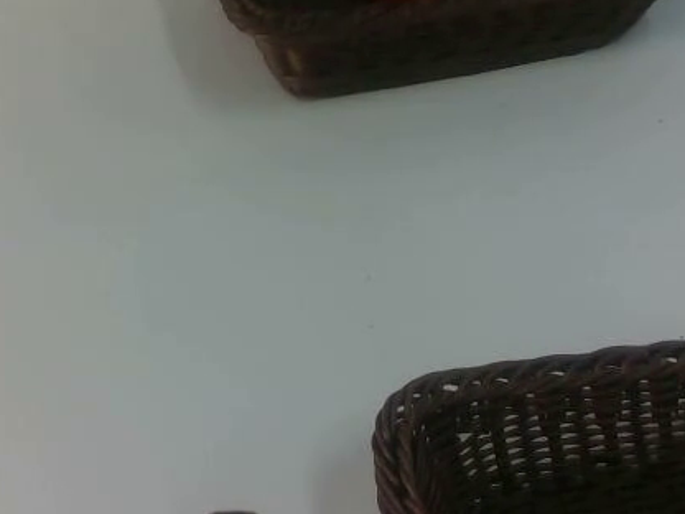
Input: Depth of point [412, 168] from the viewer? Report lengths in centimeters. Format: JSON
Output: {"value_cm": 58.5}
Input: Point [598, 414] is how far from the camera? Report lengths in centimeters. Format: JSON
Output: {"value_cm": 42.5}
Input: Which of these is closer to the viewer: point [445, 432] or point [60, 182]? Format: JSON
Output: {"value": "point [445, 432]"}
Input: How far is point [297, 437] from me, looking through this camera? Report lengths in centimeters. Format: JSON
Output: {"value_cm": 46.0}
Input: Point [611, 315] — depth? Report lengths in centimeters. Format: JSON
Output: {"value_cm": 51.4}
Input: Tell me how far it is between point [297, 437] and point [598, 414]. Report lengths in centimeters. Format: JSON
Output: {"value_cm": 13.3}
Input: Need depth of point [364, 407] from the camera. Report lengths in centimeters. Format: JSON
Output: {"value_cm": 47.1}
